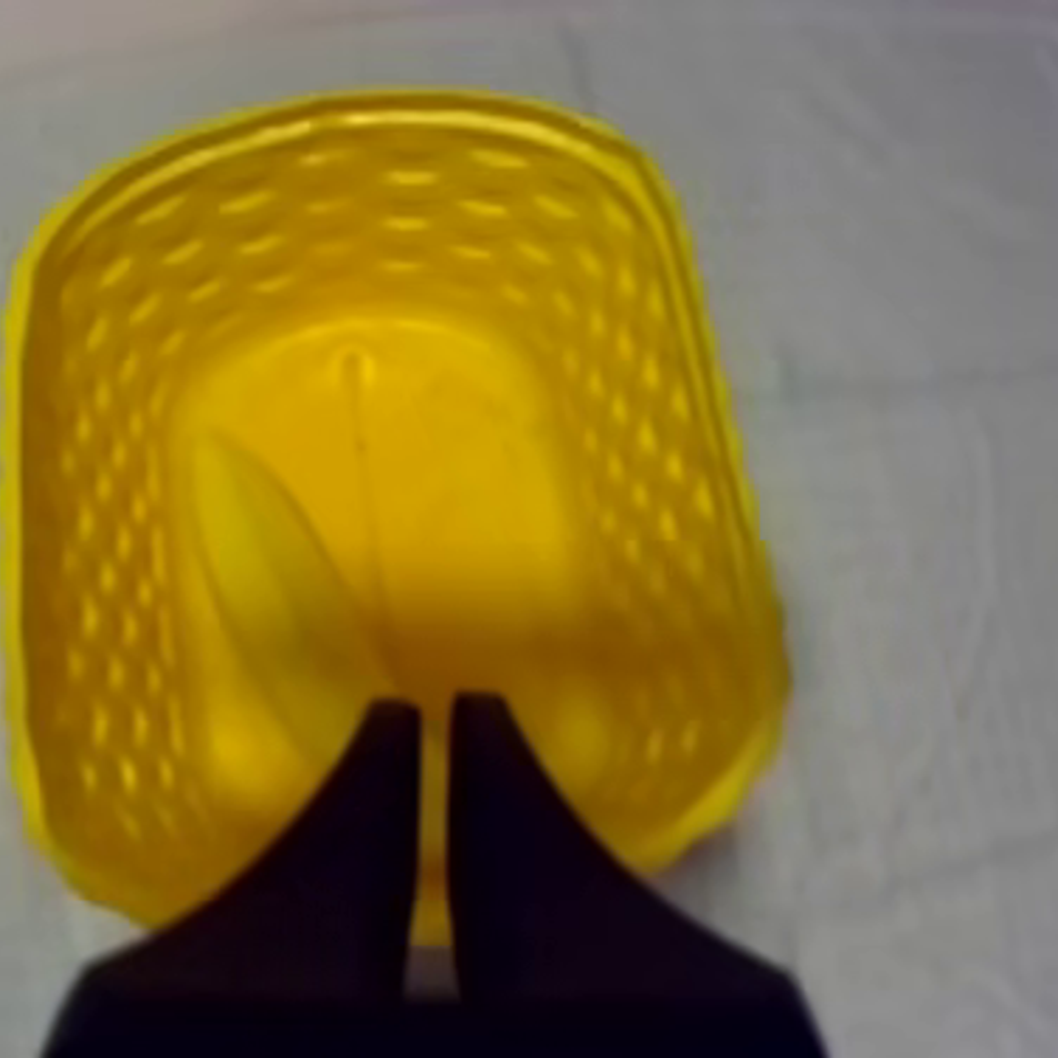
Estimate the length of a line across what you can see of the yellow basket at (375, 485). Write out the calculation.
Actual size ≈ 17.8 cm
Opposite edges: (2, 547), (743, 490)
Size in the image = √((743 − 2)² + (547 − 490)²) = 743 px
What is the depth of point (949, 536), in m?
0.368
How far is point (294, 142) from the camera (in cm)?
29.2
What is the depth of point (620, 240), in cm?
30.8
